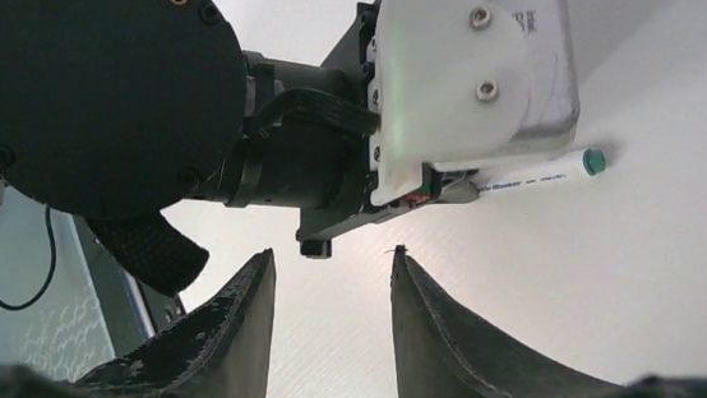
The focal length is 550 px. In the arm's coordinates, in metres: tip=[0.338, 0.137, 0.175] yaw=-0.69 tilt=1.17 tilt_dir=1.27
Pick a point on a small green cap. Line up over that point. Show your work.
Small green cap: pixel (595, 163)
Spot straight below the gripper: (556, 269)
Gap right in the picture ≈ 0.023 m
Gap up in the picture ≈ 0.049 m
Picture right, in the arm's axes = (cos(yaw), sin(yaw)) = (cos(-0.69), sin(-0.69)) = (0.771, -0.637)
Picture up, in the arm's axes = (-sin(yaw), cos(yaw)) = (0.637, 0.771)
Move = gap right * picture right + gap up * picture up = 0.023 * (0.771, -0.637) + 0.049 * (0.637, 0.771) = (0.049, 0.023) m
Goal = tip + move = (0.338, 0.137) + (0.049, 0.023) = (0.387, 0.160) m
Distance to move = sqrt(0.049^2 + 0.023^2) = 0.054 m
Lined up before moving (within 0.02 m)? 0.054 >= 0.02, so no
